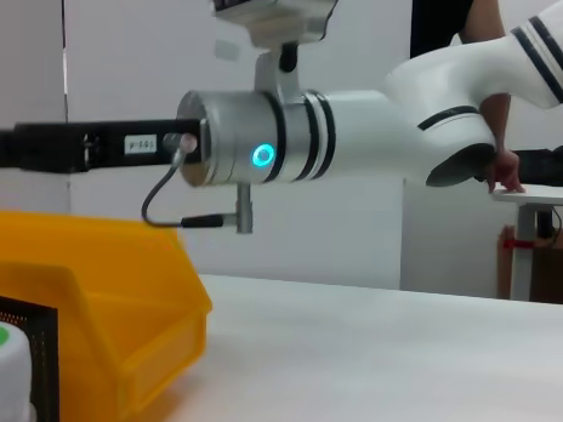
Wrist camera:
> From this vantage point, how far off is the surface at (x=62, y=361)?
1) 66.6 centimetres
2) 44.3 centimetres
2
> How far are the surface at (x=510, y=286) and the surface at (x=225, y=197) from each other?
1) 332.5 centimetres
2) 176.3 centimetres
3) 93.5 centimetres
2
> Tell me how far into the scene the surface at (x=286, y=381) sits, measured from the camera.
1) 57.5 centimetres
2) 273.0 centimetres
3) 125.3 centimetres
1
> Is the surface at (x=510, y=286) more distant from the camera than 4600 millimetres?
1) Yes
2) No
2
